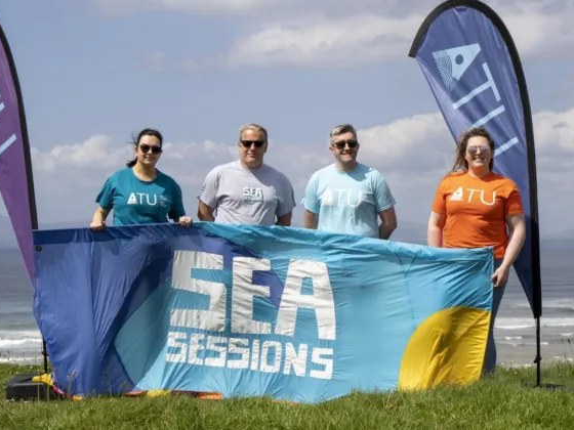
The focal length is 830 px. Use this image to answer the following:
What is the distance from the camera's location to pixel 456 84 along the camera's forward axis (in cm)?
778

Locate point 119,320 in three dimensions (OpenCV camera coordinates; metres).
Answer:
(-1.36, 0.86, 6.71)

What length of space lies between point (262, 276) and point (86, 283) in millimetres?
1456

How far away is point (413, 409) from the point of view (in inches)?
227

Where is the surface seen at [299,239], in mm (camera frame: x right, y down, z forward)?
(102, 192, 6610)

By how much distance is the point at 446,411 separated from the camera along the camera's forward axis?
576cm

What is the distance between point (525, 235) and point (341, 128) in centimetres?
180

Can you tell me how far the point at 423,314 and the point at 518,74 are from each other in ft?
8.42

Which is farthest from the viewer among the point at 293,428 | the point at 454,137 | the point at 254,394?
the point at 454,137

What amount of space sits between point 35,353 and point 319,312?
39.6 feet

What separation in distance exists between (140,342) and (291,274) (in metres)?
1.35

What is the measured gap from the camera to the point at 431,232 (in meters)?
6.76

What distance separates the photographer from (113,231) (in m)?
6.74

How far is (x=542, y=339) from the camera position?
2308cm

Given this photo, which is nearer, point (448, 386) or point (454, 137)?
point (448, 386)

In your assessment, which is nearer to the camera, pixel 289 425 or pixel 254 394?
pixel 289 425

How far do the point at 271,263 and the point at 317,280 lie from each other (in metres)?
0.40

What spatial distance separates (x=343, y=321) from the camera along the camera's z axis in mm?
6501

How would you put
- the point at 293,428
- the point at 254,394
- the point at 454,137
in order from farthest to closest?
the point at 454,137, the point at 254,394, the point at 293,428

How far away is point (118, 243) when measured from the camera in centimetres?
675

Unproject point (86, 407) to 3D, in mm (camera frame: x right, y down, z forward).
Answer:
(-1411, 1360, 5829)

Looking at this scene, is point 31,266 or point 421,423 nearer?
point 421,423

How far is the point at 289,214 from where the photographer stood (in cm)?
691
